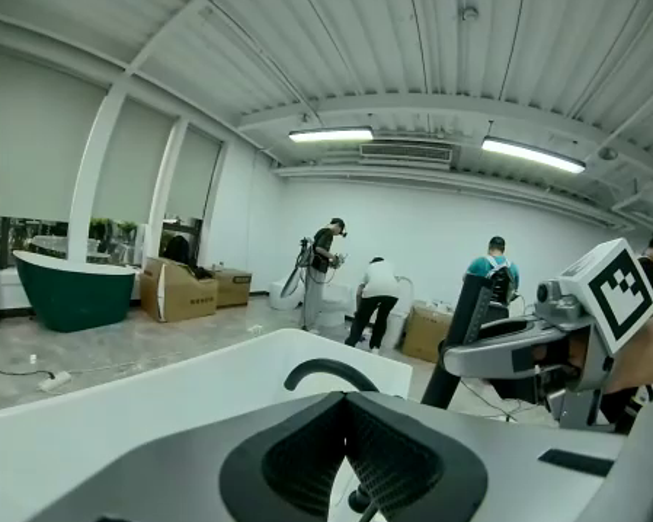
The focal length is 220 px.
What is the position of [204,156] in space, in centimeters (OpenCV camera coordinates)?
(-180.7, -157.8, 295.5)

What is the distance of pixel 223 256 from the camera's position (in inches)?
134.98

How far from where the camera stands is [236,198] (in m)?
3.48

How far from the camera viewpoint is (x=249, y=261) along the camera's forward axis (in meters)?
3.95

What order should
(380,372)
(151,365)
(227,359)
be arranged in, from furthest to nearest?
1. (151,365)
2. (380,372)
3. (227,359)

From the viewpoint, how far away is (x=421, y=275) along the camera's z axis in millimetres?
3205

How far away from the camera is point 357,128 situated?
7.735 feet

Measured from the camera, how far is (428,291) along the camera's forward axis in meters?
3.14

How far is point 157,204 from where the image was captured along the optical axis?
240.8 cm

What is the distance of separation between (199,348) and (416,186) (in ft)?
11.87

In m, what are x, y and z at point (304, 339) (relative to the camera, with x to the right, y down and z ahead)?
(-0.124, 0.432, 1.160)

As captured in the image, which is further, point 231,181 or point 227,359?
point 231,181

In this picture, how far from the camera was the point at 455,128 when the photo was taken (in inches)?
86.77

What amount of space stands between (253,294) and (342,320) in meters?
1.91

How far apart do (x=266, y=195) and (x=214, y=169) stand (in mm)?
1106

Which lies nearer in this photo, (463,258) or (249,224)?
(463,258)

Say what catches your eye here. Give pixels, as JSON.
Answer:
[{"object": "dark green tub", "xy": [77, 287]}]

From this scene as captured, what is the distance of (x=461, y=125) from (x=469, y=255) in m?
1.81
